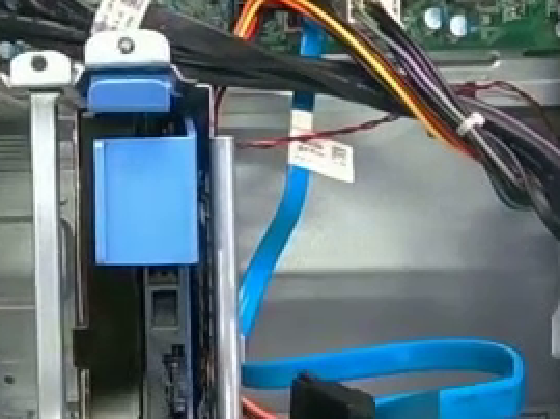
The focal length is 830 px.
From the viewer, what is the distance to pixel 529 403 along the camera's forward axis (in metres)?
0.352

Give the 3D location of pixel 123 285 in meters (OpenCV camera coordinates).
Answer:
(-0.033, 0.016, 0.172)

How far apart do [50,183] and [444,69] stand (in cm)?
19.7

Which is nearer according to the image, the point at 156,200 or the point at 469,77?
the point at 156,200

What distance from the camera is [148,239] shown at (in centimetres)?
16.8

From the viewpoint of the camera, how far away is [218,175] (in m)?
0.180

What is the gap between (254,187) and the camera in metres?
0.329

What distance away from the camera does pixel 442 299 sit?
1.132 ft

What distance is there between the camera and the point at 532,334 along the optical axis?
35.0 centimetres

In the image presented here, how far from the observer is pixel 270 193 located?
0.330 metres

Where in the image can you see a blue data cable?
(393, 355)

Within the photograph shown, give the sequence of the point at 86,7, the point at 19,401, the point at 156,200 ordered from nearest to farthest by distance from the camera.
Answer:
the point at 156,200, the point at 86,7, the point at 19,401

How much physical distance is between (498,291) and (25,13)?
21.4cm

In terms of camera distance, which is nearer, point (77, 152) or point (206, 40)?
point (77, 152)

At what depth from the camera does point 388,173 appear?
33.9cm

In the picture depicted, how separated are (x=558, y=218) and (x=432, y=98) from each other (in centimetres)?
5.0

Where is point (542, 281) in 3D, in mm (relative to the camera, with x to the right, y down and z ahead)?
(102, 28, 349)

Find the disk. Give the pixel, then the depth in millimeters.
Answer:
(148, 341), 174 millimeters

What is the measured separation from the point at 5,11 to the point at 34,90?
96 mm
